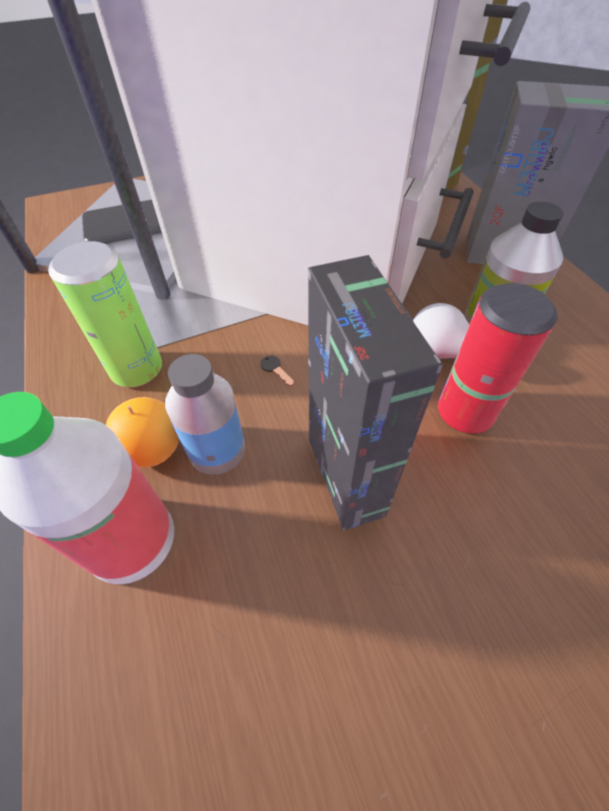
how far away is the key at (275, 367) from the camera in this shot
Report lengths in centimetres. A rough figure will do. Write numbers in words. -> Forty-five centimetres
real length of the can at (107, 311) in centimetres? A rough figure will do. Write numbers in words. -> Fourteen centimetres
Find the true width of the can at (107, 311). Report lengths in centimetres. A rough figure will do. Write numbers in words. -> Five centimetres
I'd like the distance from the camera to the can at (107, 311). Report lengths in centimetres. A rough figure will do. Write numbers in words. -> Thirty-five centimetres
